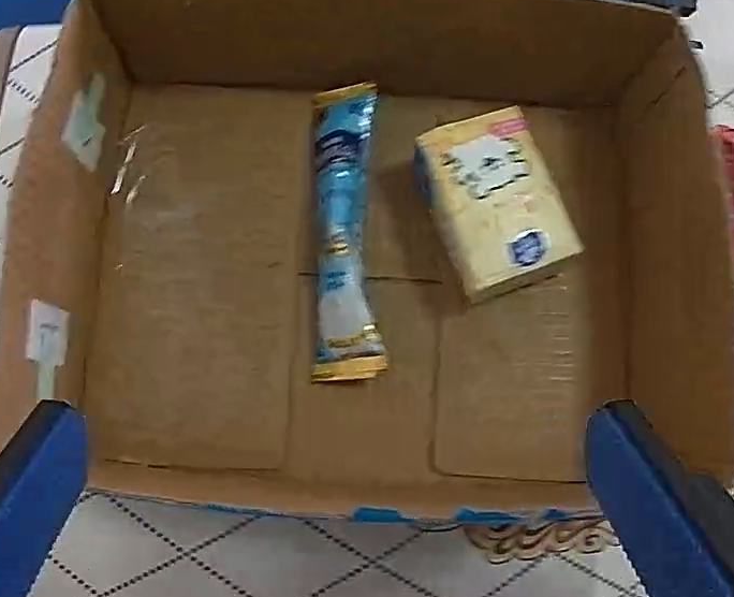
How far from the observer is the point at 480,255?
0.343 meters

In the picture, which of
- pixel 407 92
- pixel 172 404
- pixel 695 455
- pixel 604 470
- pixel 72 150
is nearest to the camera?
pixel 604 470

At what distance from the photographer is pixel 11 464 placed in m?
0.090

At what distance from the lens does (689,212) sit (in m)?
0.322

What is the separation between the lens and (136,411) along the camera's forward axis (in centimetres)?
36.0

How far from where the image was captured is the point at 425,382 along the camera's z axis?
37.8 centimetres

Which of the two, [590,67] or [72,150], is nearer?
[72,150]

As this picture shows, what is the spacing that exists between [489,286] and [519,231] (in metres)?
0.034

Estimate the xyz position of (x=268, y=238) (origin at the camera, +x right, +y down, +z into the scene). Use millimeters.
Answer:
(-58, -35, 385)

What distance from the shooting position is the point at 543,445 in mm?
372

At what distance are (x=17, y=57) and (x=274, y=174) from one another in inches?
8.72

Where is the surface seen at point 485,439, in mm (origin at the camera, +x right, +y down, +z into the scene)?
(69, 83, 372)

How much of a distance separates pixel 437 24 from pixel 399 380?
20.3cm

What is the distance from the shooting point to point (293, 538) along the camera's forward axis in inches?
14.29

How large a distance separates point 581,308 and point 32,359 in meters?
0.313

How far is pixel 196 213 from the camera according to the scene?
0.385m

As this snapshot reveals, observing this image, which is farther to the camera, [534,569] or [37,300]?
[534,569]

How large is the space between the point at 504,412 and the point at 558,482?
0.178 feet

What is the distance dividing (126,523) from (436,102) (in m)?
0.328

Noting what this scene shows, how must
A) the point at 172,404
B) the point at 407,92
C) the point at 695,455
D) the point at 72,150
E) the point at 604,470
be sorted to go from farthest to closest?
the point at 407,92 → the point at 172,404 → the point at 72,150 → the point at 695,455 → the point at 604,470

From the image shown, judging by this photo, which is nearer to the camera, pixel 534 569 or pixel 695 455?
pixel 695 455

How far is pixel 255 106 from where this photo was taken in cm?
40.0

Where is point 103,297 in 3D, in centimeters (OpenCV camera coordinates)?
(-15.8, 0.2, 37.1)
